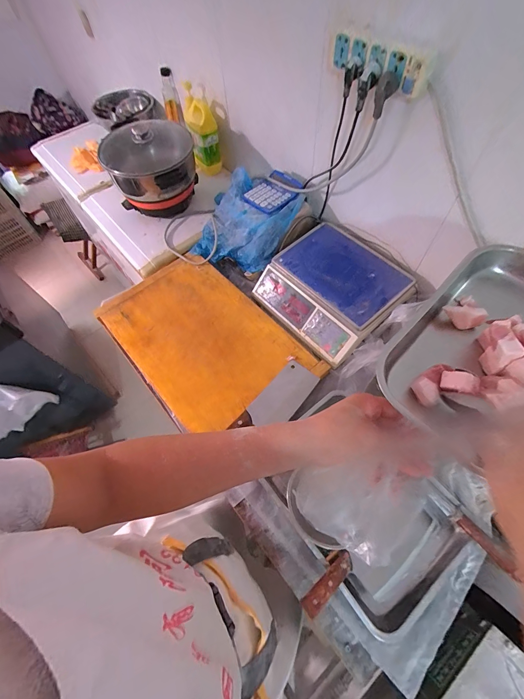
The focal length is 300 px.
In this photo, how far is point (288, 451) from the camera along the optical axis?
1.170ft

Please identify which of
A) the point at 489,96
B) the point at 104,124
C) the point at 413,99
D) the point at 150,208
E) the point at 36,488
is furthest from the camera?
the point at 104,124

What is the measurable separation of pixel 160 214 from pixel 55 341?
43.66 inches

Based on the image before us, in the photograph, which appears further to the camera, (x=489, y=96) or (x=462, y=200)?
(x=462, y=200)

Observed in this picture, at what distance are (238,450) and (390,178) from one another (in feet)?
2.410

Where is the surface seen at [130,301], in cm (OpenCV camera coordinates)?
(-39.4, -14.2, 91.2)

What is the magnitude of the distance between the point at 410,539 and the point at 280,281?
0.673 m

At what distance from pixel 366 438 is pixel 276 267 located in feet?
2.027

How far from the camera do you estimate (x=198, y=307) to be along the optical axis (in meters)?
0.882

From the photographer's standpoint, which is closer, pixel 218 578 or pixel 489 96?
pixel 218 578

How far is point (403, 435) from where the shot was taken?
1.271 ft

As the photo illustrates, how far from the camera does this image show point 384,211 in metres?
0.824

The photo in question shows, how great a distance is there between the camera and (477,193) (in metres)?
0.603

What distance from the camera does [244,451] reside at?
0.362 meters

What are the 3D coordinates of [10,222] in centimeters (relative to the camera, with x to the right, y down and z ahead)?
(-162.1, -81.9, 196.4)

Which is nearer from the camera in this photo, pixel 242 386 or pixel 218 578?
pixel 218 578

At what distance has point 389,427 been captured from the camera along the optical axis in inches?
15.53

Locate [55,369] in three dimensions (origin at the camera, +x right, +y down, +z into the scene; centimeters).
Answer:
(-77.7, 7.4, 114.5)

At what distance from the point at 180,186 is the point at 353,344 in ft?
2.350

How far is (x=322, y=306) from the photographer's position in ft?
2.610

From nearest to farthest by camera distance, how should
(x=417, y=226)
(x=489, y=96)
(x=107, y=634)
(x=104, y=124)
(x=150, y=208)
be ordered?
(x=107, y=634) < (x=489, y=96) < (x=417, y=226) < (x=150, y=208) < (x=104, y=124)

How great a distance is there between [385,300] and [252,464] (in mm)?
594

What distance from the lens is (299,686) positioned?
44.82 inches
